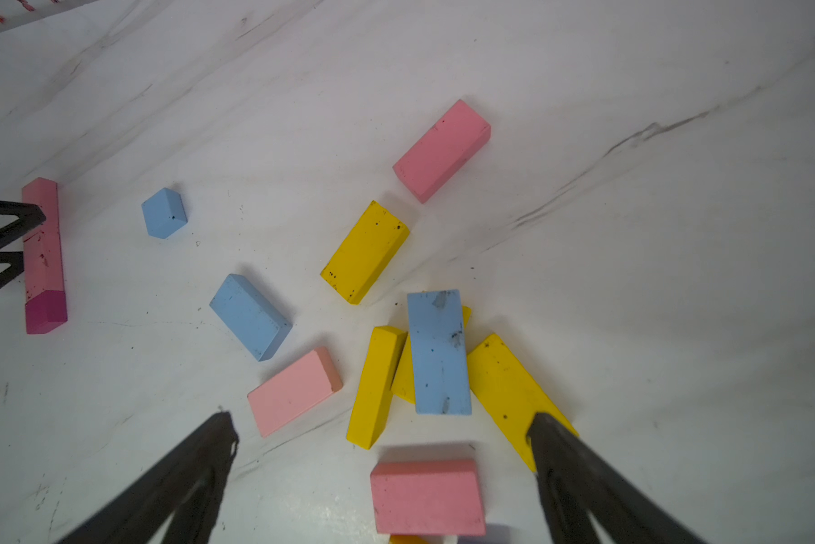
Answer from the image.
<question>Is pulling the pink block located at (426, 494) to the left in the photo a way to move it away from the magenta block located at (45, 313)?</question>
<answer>no</answer>
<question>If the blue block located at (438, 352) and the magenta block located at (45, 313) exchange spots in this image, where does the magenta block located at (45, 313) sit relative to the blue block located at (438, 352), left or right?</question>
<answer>right</answer>
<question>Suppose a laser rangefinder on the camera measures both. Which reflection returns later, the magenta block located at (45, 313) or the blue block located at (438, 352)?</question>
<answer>the magenta block</answer>
